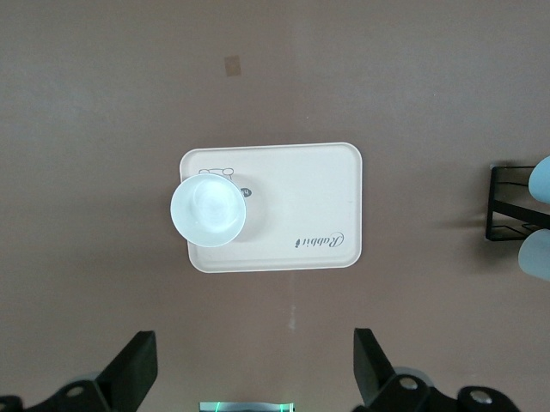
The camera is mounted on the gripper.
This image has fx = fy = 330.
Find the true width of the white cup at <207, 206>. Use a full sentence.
The width of the white cup at <207, 206> is 11.7 centimeters.
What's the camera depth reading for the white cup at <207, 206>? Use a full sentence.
The white cup at <207, 206> is at a depth of 56.6 centimeters.
